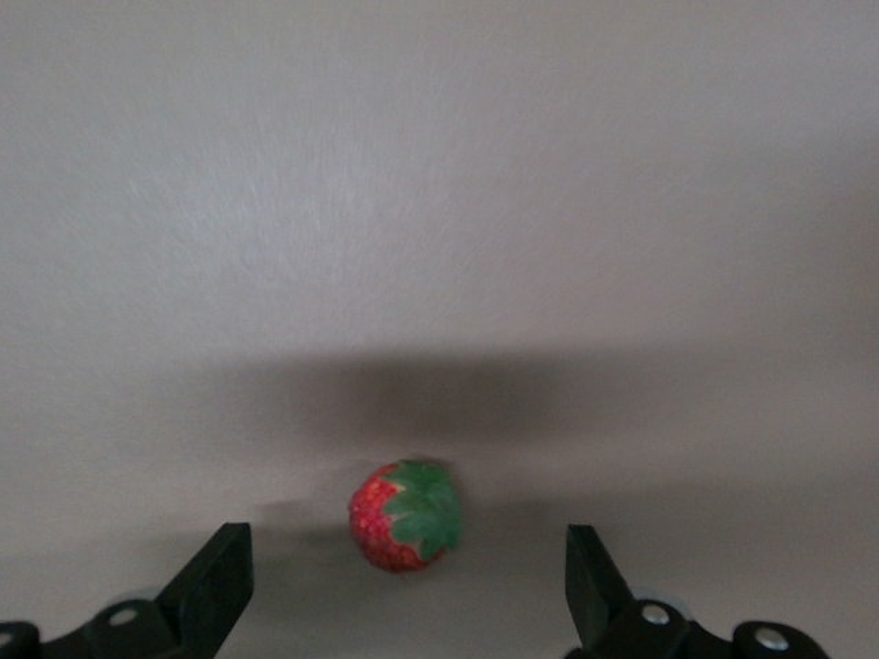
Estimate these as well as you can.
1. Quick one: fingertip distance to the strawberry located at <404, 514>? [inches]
0.3
